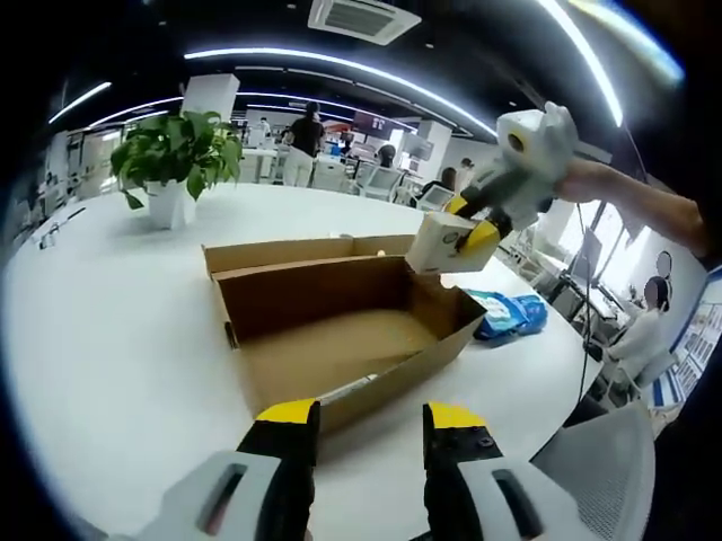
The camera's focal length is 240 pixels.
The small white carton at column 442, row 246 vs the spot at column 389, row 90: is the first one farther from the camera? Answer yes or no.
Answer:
no
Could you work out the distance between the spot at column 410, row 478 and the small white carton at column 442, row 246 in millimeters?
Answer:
234
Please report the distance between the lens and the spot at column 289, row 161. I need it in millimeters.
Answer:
2317
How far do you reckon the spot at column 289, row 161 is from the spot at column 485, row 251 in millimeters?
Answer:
2766
